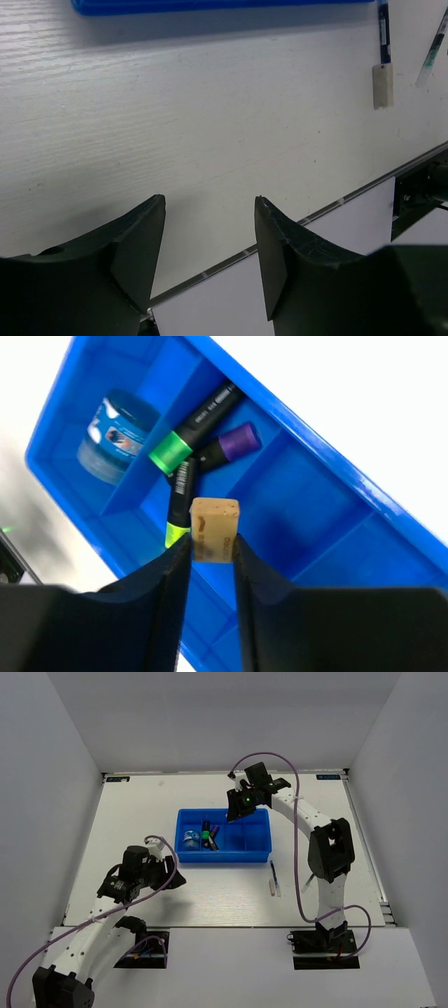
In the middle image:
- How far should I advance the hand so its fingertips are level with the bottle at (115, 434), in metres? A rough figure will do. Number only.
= 0.12
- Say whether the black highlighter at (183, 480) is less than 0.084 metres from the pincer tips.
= nope
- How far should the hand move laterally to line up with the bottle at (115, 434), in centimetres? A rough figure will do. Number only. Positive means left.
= 9
